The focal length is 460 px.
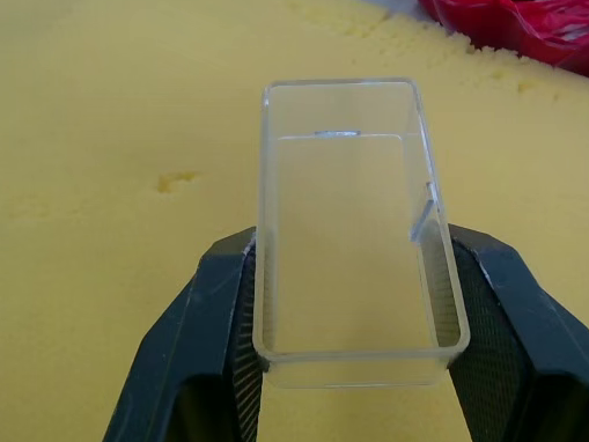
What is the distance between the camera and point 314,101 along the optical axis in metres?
0.114

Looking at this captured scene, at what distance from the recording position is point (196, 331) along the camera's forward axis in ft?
0.212

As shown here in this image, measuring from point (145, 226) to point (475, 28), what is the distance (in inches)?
8.48

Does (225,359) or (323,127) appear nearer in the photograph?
(225,359)

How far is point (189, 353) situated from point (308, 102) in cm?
7.3

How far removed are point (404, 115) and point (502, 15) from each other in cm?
17.8

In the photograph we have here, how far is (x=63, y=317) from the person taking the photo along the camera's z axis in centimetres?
13.6

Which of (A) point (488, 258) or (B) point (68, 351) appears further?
(B) point (68, 351)

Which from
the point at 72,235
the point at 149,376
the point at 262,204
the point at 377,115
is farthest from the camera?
the point at 72,235

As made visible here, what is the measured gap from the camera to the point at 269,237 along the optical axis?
3.43 inches

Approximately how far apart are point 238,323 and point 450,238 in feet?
0.136

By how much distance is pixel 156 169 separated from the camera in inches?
6.92

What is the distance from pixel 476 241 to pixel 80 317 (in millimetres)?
115

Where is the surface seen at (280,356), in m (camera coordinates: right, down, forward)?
(-0.002, 0.022, 0.072)

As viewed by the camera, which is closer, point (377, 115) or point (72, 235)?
point (377, 115)

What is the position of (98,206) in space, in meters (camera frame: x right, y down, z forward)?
(-0.071, -0.005, 0.164)

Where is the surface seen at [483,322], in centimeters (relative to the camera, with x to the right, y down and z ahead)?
(2.9, 1.6, 6.9)

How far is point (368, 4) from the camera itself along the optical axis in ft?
0.894

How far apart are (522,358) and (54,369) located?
0.120 meters

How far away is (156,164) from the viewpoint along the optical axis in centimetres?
17.7

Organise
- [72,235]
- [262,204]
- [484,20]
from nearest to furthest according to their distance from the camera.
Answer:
[262,204]
[72,235]
[484,20]

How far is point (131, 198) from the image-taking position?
6.55 inches

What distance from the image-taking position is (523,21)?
0.770 ft
